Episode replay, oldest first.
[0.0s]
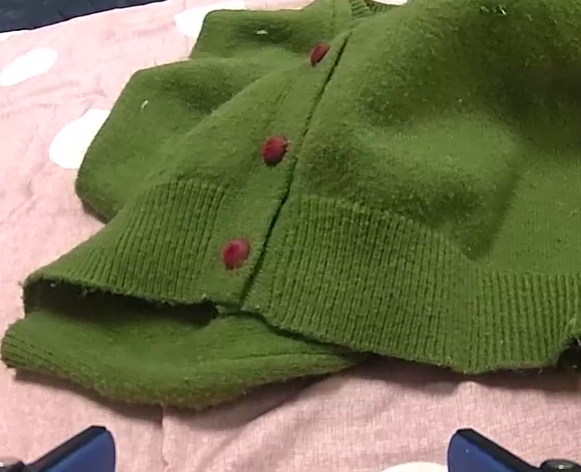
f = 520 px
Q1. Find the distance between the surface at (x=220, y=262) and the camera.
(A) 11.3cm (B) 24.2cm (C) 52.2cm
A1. (B)

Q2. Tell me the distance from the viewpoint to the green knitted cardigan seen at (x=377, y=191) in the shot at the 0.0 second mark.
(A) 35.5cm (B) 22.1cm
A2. (B)

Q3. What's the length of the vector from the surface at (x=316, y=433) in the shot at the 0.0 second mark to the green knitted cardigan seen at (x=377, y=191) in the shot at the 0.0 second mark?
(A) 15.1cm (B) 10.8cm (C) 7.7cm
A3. (B)

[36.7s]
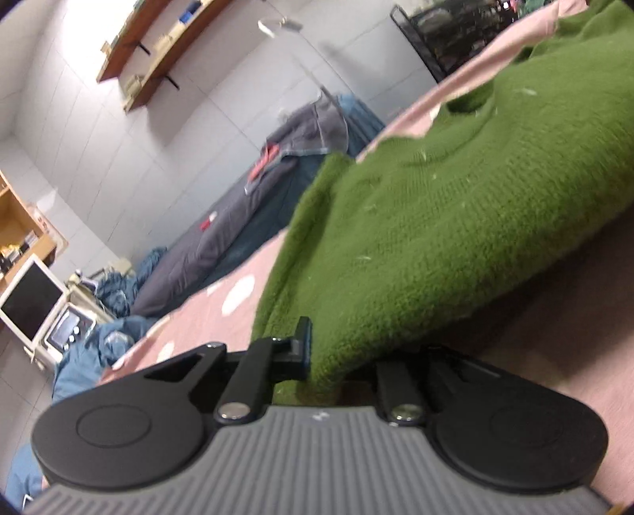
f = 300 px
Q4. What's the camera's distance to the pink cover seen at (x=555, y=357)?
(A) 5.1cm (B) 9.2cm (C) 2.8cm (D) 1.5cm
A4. (B)

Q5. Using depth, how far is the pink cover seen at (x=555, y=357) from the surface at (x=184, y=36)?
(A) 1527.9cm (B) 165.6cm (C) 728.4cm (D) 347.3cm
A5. (B)

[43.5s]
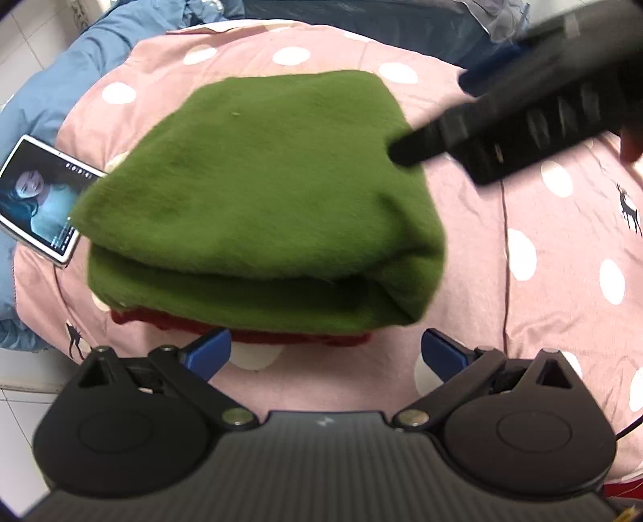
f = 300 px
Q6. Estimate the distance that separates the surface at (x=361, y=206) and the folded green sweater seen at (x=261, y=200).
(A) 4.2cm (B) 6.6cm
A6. (B)

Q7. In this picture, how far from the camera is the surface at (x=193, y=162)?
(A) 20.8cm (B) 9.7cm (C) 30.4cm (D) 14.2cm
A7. (A)

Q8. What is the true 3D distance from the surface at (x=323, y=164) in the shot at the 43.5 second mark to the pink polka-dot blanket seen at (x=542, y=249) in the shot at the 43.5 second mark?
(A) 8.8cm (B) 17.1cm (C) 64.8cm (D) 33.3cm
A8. (D)

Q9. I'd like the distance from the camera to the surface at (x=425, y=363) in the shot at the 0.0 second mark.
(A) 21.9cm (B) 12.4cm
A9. (A)

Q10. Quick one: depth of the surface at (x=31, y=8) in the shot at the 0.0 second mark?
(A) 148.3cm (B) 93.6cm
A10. (B)

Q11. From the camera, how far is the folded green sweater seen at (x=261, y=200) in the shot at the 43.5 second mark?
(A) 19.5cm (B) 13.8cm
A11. (A)

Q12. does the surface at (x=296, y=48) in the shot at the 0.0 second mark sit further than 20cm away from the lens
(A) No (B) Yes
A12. (B)

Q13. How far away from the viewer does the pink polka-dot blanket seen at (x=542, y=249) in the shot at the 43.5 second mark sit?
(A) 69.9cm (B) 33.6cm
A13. (B)

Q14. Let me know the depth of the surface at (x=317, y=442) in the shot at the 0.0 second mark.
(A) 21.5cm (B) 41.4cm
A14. (A)

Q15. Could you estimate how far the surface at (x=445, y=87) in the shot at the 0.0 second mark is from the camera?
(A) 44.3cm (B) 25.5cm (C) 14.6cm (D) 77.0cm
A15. (B)

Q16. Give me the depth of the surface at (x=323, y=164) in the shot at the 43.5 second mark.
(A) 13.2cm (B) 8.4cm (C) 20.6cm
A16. (C)

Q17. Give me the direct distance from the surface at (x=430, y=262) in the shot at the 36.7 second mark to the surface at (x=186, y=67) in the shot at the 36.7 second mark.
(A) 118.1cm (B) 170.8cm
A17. (B)

